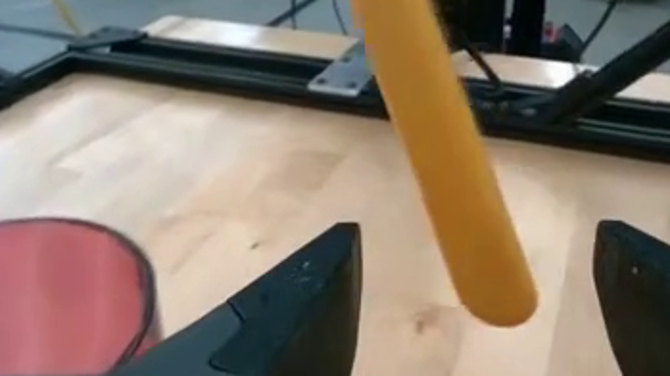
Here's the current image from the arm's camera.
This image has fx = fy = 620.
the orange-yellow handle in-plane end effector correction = 0.8 cm left, then 2.9 cm up.
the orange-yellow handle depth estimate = 10.9 cm.
